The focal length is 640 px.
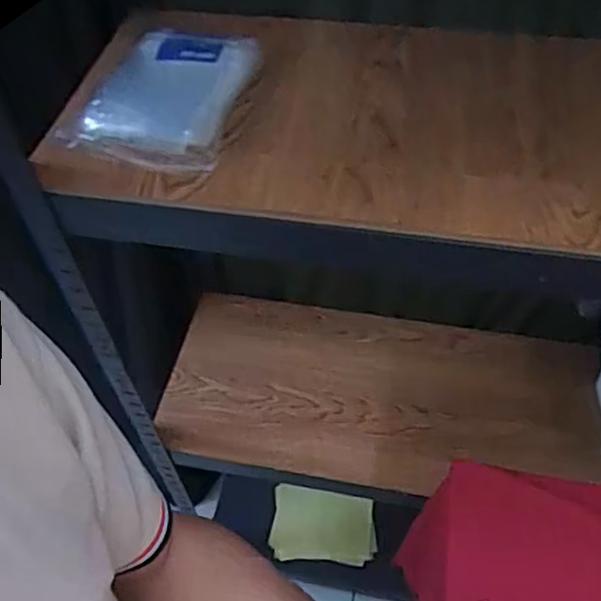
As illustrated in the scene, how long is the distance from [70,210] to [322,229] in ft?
0.745

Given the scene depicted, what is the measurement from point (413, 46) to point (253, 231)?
0.269m

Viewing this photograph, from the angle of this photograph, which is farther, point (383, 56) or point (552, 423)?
point (552, 423)

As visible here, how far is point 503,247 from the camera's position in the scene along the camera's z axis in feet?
1.634

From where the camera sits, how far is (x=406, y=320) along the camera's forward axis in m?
1.090

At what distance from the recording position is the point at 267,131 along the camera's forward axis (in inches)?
22.49

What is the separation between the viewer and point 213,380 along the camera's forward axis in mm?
1033

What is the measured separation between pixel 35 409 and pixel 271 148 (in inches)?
14.15

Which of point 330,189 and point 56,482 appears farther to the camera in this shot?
point 330,189

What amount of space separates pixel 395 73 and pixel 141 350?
577 mm

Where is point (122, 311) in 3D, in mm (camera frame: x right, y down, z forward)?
(-267, 16, 967)

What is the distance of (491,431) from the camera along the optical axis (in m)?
0.959

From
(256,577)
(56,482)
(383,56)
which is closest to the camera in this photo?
(56,482)

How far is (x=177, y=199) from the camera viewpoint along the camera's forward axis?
541 millimetres

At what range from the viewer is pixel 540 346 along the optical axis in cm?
104.4

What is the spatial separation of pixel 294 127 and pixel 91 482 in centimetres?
35.4

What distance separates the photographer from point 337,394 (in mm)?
1000

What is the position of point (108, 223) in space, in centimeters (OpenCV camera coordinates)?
(-17.2, -6.9, 57.6)

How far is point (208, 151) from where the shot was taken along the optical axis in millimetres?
552

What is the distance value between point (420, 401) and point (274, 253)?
0.504 m

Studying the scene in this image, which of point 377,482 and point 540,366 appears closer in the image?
point 377,482

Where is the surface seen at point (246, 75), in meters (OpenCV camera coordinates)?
(-0.054, -0.222, 0.636)

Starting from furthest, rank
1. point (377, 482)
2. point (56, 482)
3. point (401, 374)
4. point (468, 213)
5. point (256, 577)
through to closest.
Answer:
point (401, 374)
point (377, 482)
point (468, 213)
point (256, 577)
point (56, 482)
